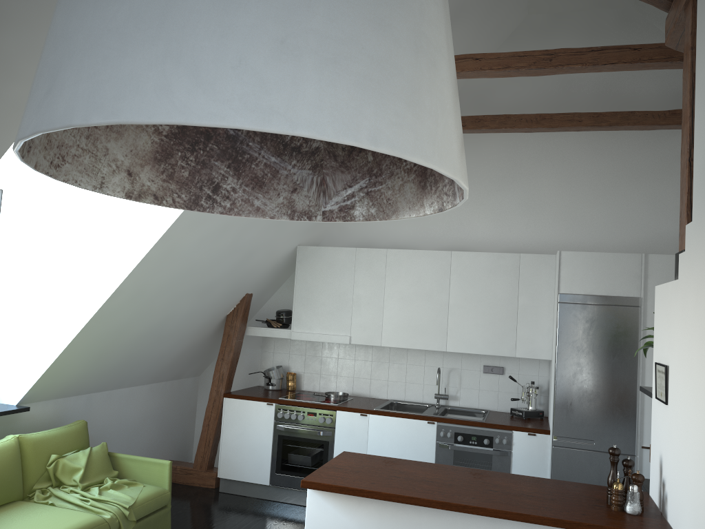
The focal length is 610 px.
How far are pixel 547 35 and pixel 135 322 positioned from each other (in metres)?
4.61

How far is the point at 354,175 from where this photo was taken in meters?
1.30

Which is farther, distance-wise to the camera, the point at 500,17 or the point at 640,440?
the point at 500,17

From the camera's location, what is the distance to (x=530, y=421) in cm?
528

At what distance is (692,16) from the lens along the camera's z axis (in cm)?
284

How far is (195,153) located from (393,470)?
8.18ft

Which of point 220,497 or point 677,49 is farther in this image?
point 220,497

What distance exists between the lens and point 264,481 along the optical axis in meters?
5.53

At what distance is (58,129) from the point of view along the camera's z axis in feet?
2.35

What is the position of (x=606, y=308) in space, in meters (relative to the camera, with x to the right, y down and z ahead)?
(2.00, 0.35, 4.82)

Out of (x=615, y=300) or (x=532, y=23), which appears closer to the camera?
(x=615, y=300)

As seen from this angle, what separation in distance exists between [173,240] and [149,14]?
12.0 feet

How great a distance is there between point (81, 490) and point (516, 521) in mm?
2851

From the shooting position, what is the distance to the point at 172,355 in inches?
223

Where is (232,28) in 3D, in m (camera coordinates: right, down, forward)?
(-0.14, -0.27, 0.69)

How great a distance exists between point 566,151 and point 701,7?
3.29 metres

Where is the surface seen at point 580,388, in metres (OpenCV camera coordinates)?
(1.80, 0.98, 4.82)

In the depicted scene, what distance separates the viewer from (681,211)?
9.43 ft

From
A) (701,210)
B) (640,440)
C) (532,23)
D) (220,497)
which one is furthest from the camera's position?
(532,23)

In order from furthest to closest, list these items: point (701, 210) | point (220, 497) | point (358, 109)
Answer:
1. point (220, 497)
2. point (701, 210)
3. point (358, 109)

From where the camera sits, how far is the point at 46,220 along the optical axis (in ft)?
14.3

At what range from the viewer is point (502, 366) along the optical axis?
226 inches

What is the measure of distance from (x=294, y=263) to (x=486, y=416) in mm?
2398
